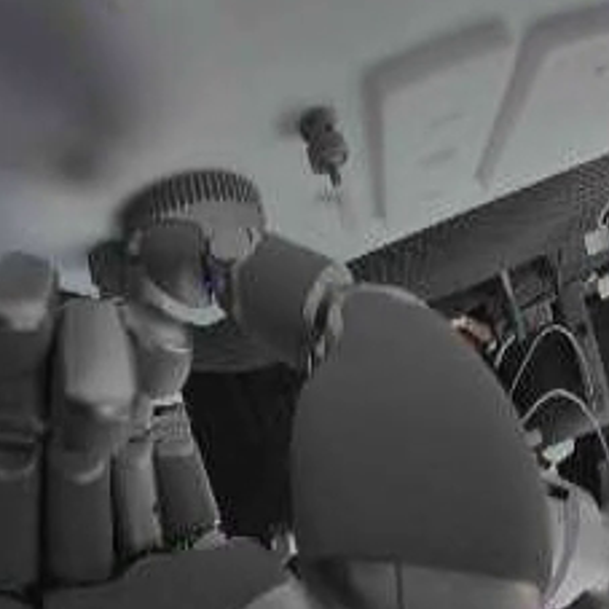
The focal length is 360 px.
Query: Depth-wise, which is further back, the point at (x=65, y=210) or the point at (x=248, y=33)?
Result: the point at (x=65, y=210)
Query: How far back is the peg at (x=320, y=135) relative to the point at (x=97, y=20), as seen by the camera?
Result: approx. 5 centimeters
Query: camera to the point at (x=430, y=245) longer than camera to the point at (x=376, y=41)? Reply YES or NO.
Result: YES
